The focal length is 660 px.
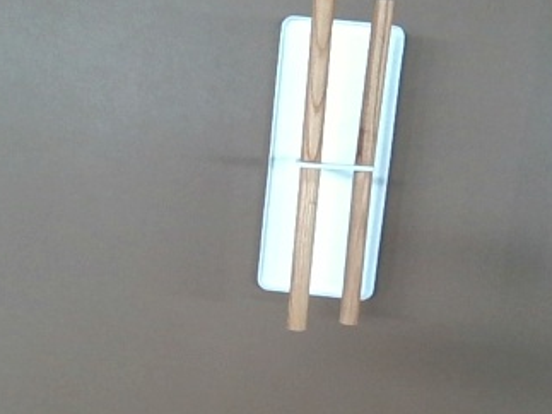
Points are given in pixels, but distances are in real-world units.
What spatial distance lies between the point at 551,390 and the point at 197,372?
1.095 feet

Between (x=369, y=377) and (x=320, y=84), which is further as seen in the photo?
(x=369, y=377)

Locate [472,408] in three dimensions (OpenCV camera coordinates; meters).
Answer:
(0.186, 0.190, 0.609)

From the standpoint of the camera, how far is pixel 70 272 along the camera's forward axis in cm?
62.0

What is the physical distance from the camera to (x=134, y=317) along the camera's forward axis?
2.034ft

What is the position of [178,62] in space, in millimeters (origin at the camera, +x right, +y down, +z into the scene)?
(-86, -126, 597)

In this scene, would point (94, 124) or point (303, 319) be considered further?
point (94, 124)

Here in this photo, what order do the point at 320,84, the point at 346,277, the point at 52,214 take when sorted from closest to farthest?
the point at 320,84
the point at 346,277
the point at 52,214

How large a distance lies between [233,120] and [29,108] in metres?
0.184

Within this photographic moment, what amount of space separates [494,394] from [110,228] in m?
0.391

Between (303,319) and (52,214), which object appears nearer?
(303,319)

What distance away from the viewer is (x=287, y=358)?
615 millimetres

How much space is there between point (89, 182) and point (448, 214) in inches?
12.86

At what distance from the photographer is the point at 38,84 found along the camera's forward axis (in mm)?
606

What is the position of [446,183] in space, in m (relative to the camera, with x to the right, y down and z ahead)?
(0.153, -0.020, 0.593)

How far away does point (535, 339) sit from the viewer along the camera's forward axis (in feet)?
1.968

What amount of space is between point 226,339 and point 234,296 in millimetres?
42

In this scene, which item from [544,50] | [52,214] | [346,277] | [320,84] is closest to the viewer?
[320,84]

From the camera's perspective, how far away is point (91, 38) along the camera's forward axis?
0.599 m

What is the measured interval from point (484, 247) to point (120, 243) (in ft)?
1.092

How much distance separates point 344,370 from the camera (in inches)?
24.14

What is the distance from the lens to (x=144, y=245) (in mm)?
613

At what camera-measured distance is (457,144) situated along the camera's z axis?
0.589m
